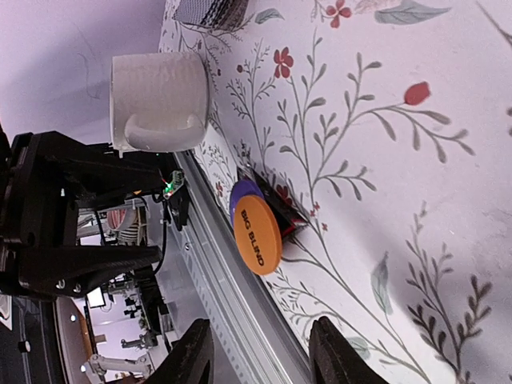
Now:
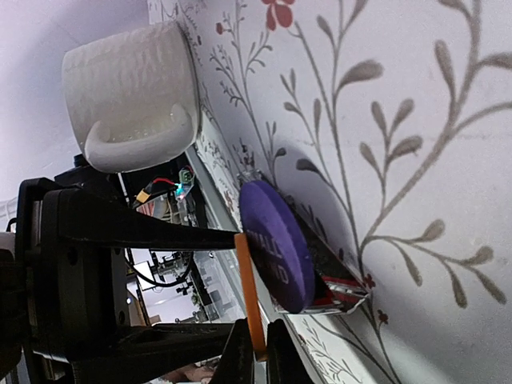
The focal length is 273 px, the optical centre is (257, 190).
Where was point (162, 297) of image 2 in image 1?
[108, 317]
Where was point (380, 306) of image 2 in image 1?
[323, 219]
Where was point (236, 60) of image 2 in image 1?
[249, 90]
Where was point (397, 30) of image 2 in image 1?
[333, 86]
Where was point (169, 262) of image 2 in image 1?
[120, 282]
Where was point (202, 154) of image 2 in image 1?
[198, 156]
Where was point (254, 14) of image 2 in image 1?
[268, 66]
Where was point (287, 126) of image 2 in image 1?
[277, 129]
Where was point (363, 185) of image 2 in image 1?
[314, 152]
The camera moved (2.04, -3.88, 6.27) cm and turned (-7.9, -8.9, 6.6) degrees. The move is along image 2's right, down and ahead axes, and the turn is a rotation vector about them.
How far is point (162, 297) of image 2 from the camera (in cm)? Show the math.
Match in image 1: (108, 317)
Lens distortion: too large to triangulate
Estimated depth ≈ 336.7 cm
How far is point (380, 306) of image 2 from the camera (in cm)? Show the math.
Match in image 1: (323, 219)
Lens distortion: too large to triangulate
Estimated depth ≈ 6.3 cm
